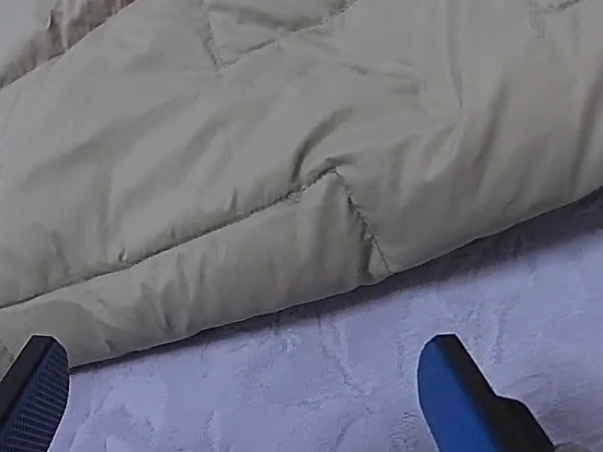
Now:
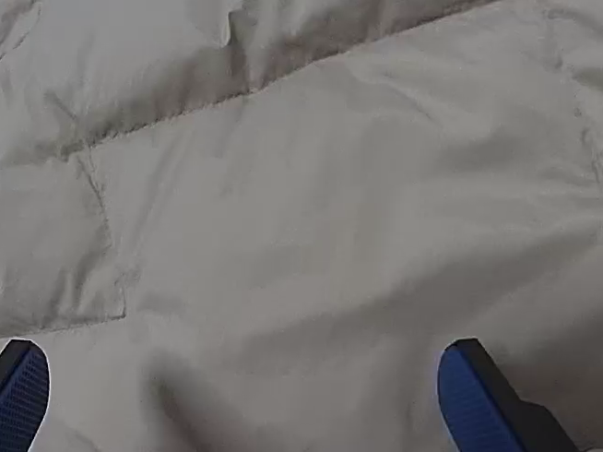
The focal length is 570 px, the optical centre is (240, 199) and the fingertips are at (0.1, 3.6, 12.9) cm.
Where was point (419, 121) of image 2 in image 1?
[119, 51]
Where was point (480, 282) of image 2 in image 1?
[133, 129]
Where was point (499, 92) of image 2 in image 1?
[156, 27]
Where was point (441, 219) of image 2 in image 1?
[115, 102]
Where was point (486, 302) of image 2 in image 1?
[136, 140]
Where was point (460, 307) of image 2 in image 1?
[124, 146]
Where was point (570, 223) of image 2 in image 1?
[183, 92]
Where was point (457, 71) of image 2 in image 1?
[140, 22]
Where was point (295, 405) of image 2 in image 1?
[48, 209]
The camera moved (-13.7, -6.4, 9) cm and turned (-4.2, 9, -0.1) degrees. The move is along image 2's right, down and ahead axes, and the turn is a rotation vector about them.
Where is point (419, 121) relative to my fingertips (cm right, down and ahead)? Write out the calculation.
In image 1: (119, 51)
Lens distortion: small
Without the rotation = (119, 51) rotated by (4.2, -9, 0.1) degrees = (18, -3)
Shift in x = 18 - 419 = -401 px
Pixels from centre = 18 - 240 = -222 px
Depth = (focal length × move right - pixels from centre × move ahead) / shift = (570 × (-13.7) - (-222) × 9) / (-401) = (-7809 - (-1998)) / (-401) = -5811 / (-401) = 14.5 cm
Right of the camera ≈ 4.8 cm
Down from the camera ≈ -2.1 cm
From the fingertips = (right, down, depth) - fingertips = (4.8, -2.1, 14.5) - (0.1, 3.6, 12.9) = (4.7, -5.7, 1.6) cm
Would closing now pinch that exact spot? no
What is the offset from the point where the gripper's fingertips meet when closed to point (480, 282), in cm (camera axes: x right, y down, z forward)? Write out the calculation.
In image 1: (133, 129)
Lens distortion: large, but it mostly cancels out here
Without the rotation = (133, 129) rotated by (4.2, -9, 0.1) degrees = (35, 82)
Shift in x = 35 - 480 = -445 px
Pixels from centre = 35 - 240 = -205 px
Depth = (focal length × move right - pixels from centre × move ahead) / shift = (570 × (-13.7) - (-205) × 9) / (-445) = (-7809 - (-1845)) / (-445) = -5964 / (-445) = 13.4 cm
Right of the camera ≈ 6.1 cm
Down from the camera ≈ 2.1 cm
From the fingertips = (right, down, depth) - fingertips = (6.1, 2.1, 13.4) - (0.1, 3.6, 12.9) = (6.0, -1.5, 0.5) cm
Would closing now pinch that exact spot? no
